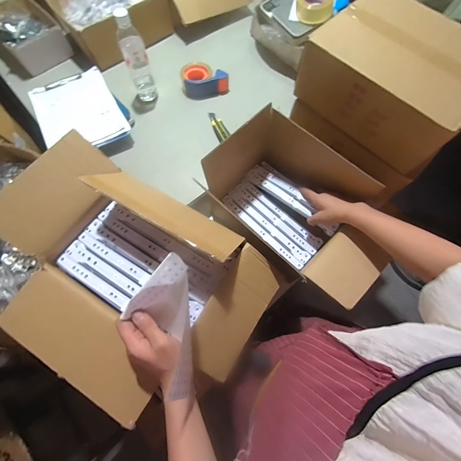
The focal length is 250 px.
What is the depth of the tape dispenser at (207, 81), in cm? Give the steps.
Edges: (181, 80), (228, 80)
Physical size ≈ 15.2 cm
Size in pixels = 228 − 181 = 47 px
Depth = focal length × physical size / size in pixels = 250 × 15.2 / 47 = 80.9 cm
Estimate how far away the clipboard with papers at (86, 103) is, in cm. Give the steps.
Edges: (39, 127), (115, 100)
Physical size ≈ 23.8 cm
Size in pixels = √((115 − 39)² + (127 − 100)²) = 81 px
Depth = focal length × physical size / size in pixels = 250 × 23.8 / 81 = 73.5 cm
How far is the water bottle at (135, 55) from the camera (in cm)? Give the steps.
Edges: (117, 7), (152, 102)
Physical size ≈ 29.0 cm
Size in pixels = √((152 − 117)² + (102 − 7)²) = 101 px
Depth = focal length × physical size / size in pixels = 250 × 29.0 / 101 = 71.8 cm
